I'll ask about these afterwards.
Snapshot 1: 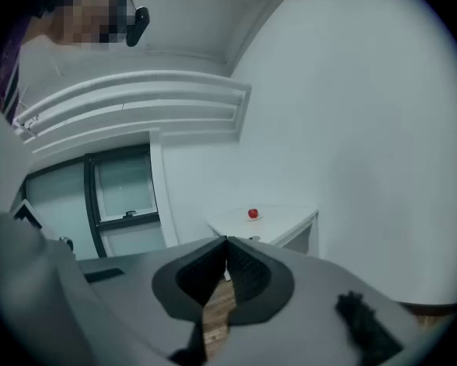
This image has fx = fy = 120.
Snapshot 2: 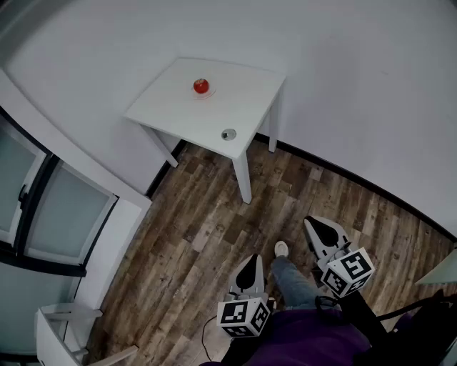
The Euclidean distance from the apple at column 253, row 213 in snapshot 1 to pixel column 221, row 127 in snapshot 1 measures 1.125 metres.
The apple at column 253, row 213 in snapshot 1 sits 0.901 metres from the camera.
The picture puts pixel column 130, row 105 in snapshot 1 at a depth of 0.875 metres.
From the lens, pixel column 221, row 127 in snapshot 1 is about 1.411 metres away.
